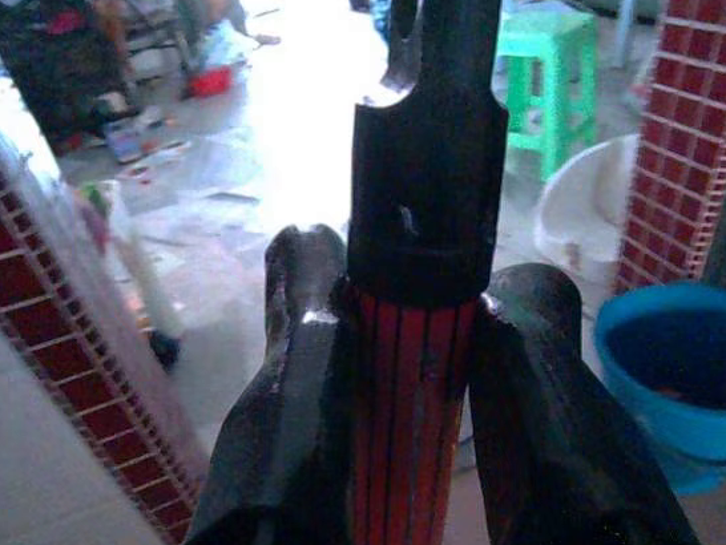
From the look of it, the spot at pixel x=141, y=496 is 27 inches from the camera.
From the look of it, the spot at pixel x=458, y=241 is 3 inches from the camera.
From the look of it, the spot at pixel x=59, y=461 is 24 inches from the camera.
From the look of it, the spot at pixel x=130, y=387 is 24 inches from the camera.
From the look of it, the spot at pixel x=361, y=344 is 3 inches from the camera.
